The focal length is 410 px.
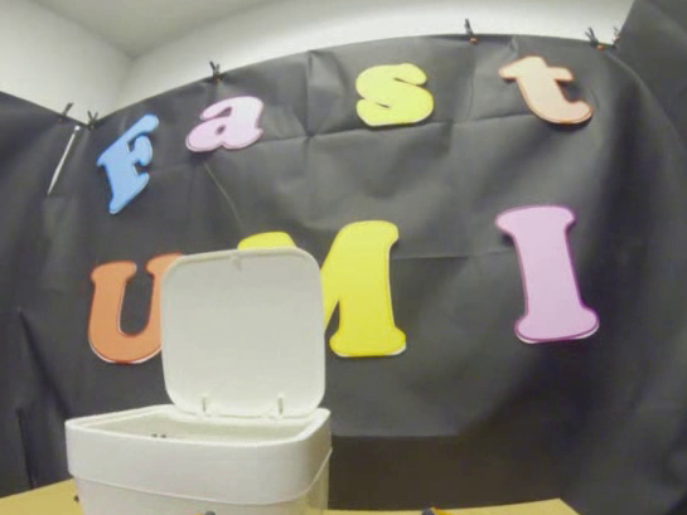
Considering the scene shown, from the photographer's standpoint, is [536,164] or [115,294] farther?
[115,294]

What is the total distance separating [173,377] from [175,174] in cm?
78.9

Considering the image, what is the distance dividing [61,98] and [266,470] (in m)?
1.806

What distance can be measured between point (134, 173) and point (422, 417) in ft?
3.512

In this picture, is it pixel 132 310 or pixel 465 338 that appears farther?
pixel 132 310

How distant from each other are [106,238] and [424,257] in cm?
84.6

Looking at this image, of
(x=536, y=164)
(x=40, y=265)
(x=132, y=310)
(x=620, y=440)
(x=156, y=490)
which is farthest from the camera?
(x=40, y=265)

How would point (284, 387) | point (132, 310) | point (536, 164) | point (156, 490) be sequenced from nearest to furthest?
point (156, 490) → point (284, 387) → point (536, 164) → point (132, 310)

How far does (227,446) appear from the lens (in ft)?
0.684

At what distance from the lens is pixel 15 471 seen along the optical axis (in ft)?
2.262

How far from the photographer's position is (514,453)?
0.598m

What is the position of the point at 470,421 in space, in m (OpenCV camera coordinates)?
(0.232, 0.316, 0.626)

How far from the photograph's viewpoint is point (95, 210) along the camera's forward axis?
1045 millimetres

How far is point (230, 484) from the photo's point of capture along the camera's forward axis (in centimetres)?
20.0

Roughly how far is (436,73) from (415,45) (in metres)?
0.168

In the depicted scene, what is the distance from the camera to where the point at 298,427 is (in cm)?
36.0

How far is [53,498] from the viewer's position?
0.526 meters

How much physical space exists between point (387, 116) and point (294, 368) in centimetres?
75.5

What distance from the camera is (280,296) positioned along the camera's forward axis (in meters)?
0.412

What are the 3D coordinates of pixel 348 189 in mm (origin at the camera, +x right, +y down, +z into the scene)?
(12, -170, 867)

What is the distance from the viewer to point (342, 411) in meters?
0.685

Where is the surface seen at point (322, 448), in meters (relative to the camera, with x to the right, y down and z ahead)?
(-0.017, 0.177, 0.293)

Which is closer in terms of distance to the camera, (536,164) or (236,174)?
(536,164)
